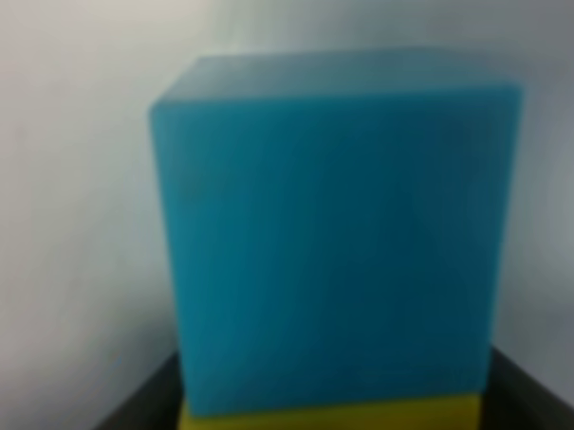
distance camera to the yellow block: 0.096 m.
